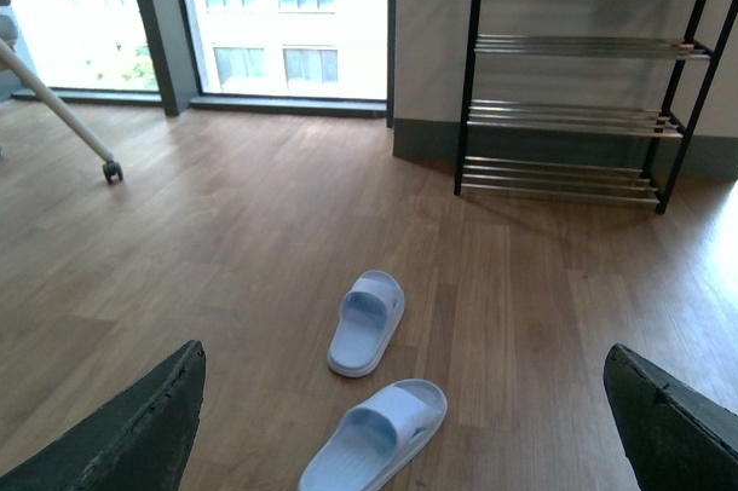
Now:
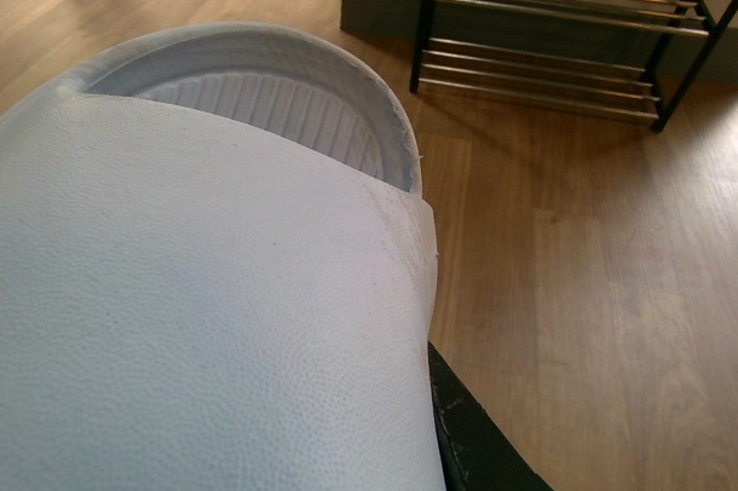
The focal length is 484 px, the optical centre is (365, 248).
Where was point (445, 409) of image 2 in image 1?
on the gripper
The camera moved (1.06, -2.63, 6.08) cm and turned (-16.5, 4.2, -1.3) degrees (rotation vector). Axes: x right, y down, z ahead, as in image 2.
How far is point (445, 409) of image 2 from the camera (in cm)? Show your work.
Same point in image 1: it moves with the camera, so can't triangulate
Estimated depth ≈ 7.2 cm
